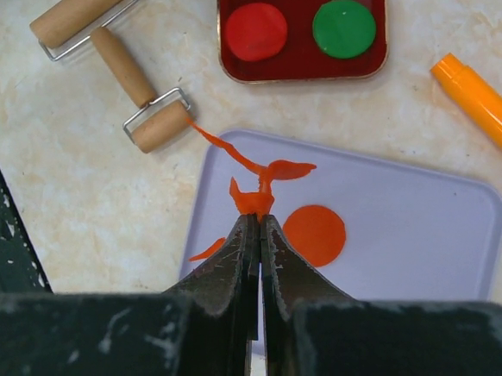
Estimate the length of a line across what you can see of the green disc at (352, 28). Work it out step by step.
True size ≈ 6.2 cm
Opposite edges: (313, 28), (375, 28)
Apparent size = 375 − 313 = 62 px
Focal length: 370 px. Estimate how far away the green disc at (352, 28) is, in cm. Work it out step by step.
Distance from the camera = focal length × true size ÷ apparent size = 370 × 6.2 ÷ 62 = 37.0 cm
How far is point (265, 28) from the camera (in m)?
0.380
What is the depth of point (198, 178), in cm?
38.0
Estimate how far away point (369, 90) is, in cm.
38.5
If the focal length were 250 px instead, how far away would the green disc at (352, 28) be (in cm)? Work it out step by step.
Distance from the camera = focal length × true size ÷ apparent size = 250 × 6.2 ÷ 62 = 25.0 cm
